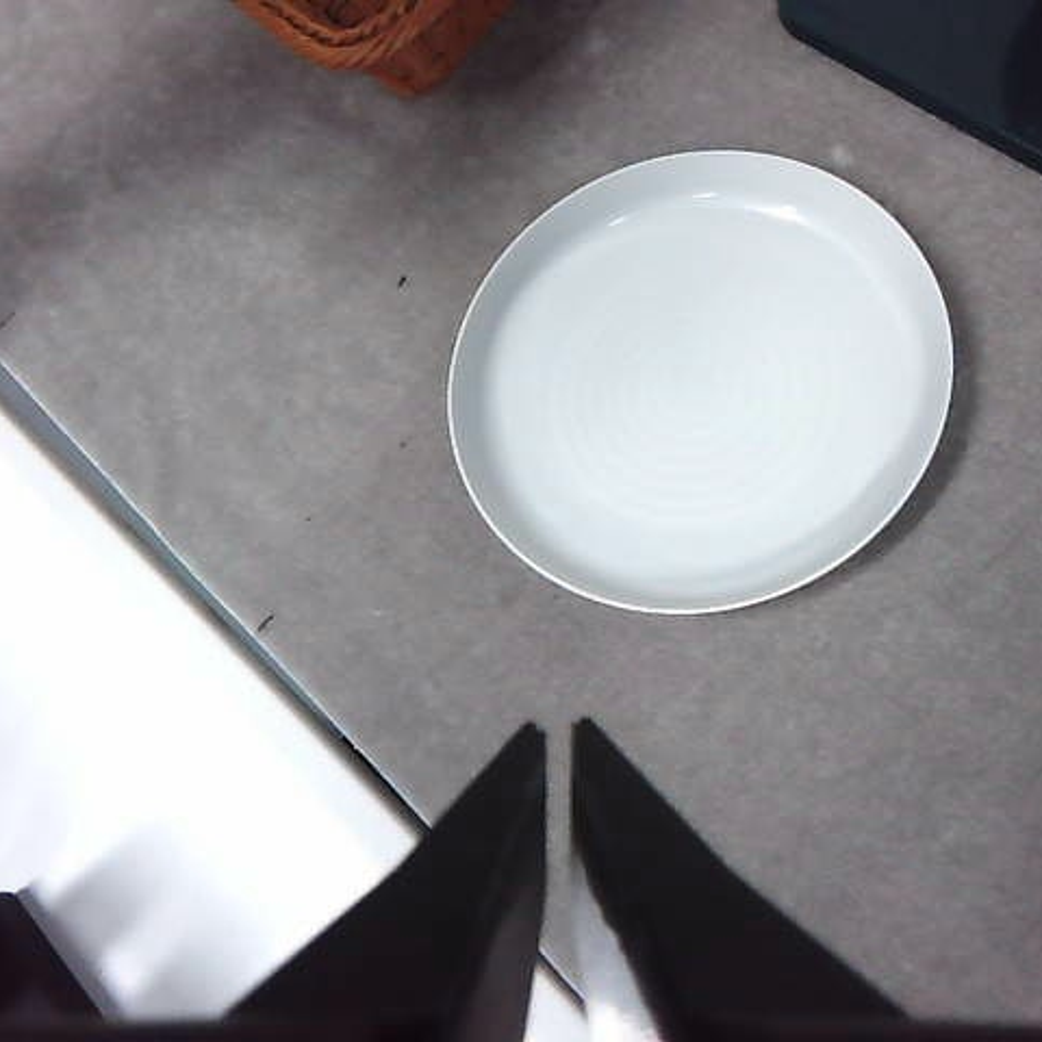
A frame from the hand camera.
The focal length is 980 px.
the plate width, estimated ... 18.7 cm
